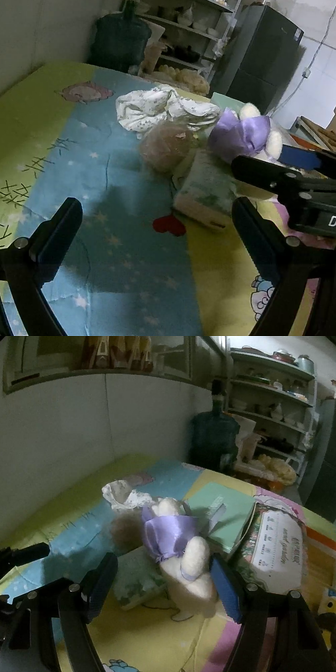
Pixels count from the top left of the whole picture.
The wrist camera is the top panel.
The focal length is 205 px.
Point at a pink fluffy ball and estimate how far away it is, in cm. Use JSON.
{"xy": [166, 148], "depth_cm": 18.0}
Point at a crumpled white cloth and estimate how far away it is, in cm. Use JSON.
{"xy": [160, 110], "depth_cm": 18.5}
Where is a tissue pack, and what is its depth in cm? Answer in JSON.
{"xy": [207, 193], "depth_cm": 16.0}
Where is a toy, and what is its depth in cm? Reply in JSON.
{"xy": [244, 133], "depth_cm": 16.9}
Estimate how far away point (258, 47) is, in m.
1.636
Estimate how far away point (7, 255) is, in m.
0.053
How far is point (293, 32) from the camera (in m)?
1.474
